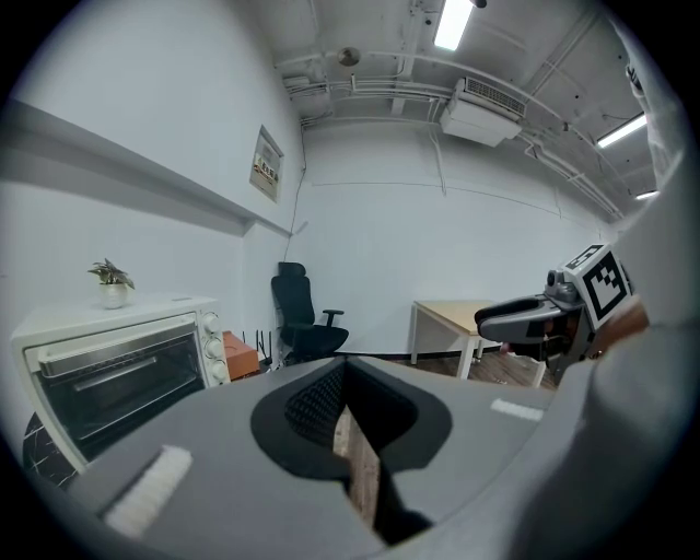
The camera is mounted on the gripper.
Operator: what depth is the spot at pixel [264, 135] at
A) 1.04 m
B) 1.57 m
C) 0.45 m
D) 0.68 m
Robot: A) 1.04 m
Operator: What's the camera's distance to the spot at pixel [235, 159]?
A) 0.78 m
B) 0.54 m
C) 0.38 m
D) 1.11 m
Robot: A) 0.78 m
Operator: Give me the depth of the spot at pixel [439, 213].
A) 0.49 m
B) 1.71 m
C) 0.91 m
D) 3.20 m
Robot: B) 1.71 m
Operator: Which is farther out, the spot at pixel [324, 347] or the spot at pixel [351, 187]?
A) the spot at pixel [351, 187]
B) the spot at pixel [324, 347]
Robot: A) the spot at pixel [351, 187]
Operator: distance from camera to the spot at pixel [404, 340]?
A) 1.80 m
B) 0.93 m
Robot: A) 1.80 m
